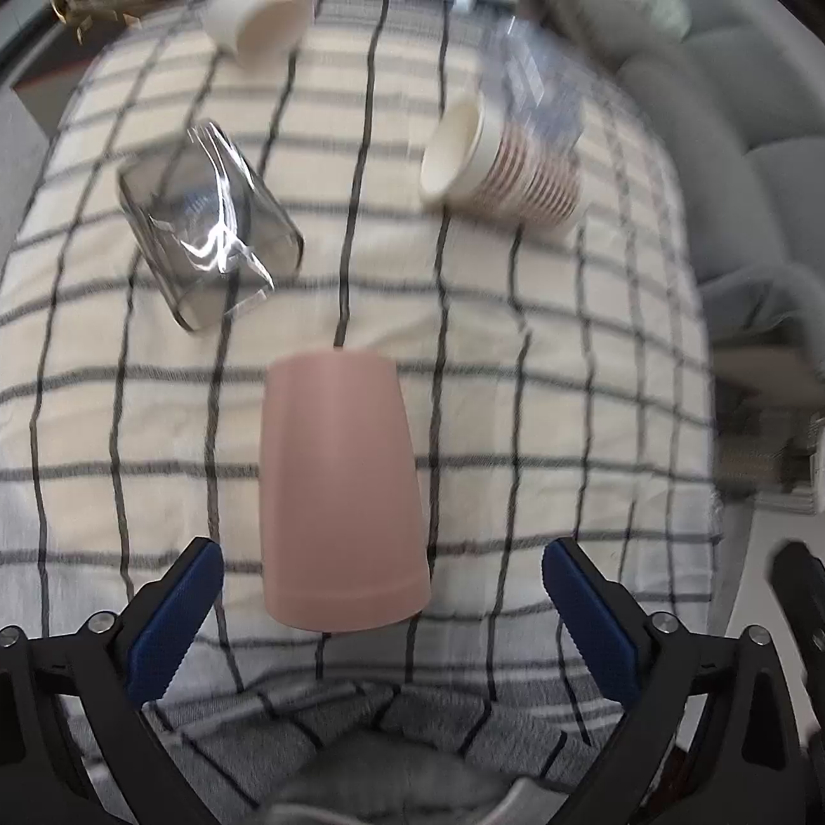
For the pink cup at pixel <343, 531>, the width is 6.4cm.
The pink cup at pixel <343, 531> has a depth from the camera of 13.7cm.
